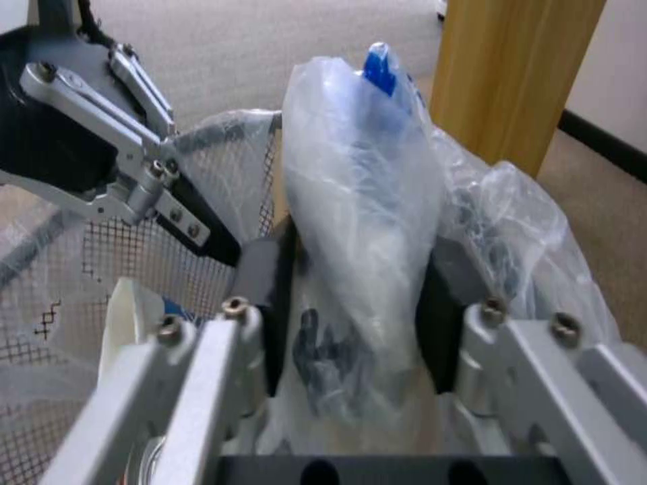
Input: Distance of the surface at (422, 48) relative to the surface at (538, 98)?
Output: approximately 78.7 centimetres
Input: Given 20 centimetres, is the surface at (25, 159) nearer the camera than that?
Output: yes
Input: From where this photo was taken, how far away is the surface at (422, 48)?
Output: approximately 139.0 centimetres
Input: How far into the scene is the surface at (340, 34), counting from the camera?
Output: approximately 148.4 centimetres
